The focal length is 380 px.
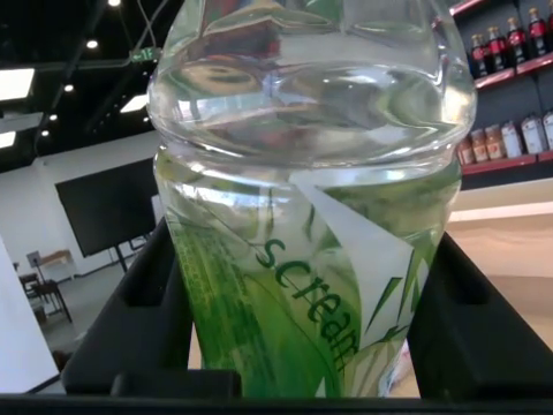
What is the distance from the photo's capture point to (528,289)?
679 mm

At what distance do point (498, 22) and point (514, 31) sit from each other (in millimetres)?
174

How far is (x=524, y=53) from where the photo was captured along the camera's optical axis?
1767 mm

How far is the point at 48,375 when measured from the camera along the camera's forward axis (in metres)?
3.161

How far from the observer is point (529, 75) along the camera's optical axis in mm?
1917

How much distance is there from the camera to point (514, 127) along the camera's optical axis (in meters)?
1.918

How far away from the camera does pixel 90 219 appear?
3.589m

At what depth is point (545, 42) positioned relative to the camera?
1.709 metres

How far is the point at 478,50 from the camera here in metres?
1.860

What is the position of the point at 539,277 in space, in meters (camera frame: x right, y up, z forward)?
(0.485, -0.129, 0.707)

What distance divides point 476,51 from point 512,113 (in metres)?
0.419

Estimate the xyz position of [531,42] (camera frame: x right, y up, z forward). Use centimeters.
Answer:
(115.9, 75.3, 173.9)

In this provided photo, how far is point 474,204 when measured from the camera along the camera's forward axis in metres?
0.675

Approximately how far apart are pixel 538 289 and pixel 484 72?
158.8cm

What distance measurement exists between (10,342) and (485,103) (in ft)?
12.758

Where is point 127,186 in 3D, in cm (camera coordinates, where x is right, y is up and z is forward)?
(-152.1, 21.7, 379.3)

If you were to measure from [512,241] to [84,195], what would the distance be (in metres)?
3.677
